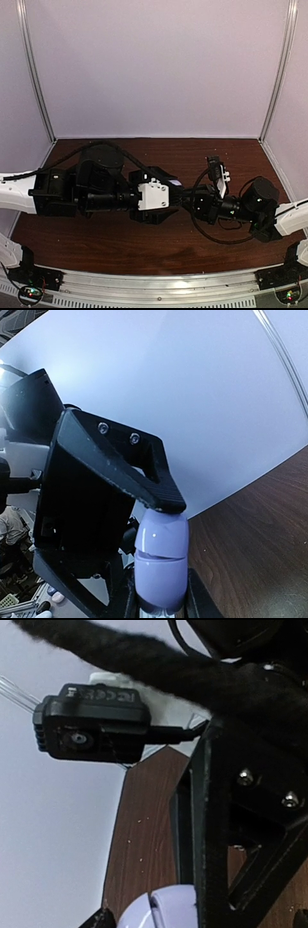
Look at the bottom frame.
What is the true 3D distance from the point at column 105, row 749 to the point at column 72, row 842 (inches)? about 26.1 in
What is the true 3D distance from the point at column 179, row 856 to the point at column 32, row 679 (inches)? about 30.9 in
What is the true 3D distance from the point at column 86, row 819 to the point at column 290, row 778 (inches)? about 29.4 in
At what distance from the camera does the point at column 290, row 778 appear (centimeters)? about 10.1 cm
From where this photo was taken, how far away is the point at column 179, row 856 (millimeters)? about 121 mm
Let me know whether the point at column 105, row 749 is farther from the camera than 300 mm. no
